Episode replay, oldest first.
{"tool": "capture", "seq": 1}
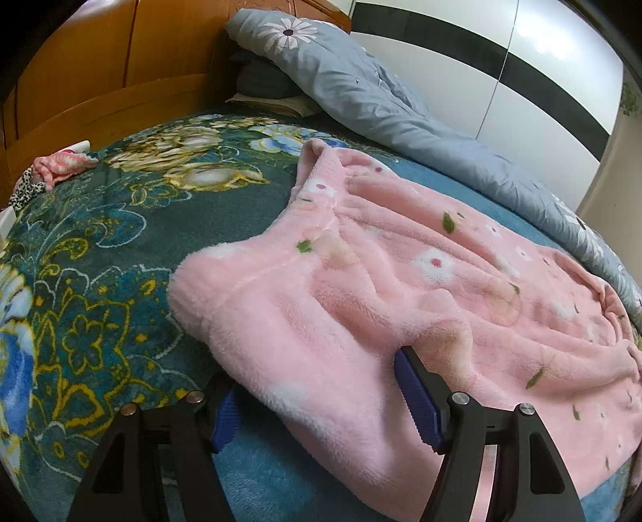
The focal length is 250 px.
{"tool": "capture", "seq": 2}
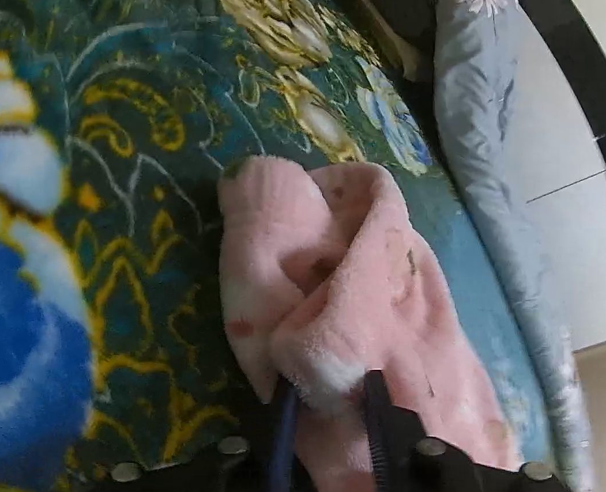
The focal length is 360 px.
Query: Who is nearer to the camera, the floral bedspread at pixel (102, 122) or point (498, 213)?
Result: the floral bedspread at pixel (102, 122)
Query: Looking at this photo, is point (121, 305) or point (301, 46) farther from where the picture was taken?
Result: point (301, 46)
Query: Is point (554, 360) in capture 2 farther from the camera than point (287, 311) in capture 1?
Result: yes
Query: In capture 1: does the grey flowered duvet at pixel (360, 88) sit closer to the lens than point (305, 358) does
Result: no
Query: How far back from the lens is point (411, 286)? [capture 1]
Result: 152 mm
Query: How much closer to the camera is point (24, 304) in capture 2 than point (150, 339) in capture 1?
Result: 22 mm
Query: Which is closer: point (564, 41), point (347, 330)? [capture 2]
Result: point (347, 330)
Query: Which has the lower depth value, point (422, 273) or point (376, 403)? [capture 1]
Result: point (376, 403)
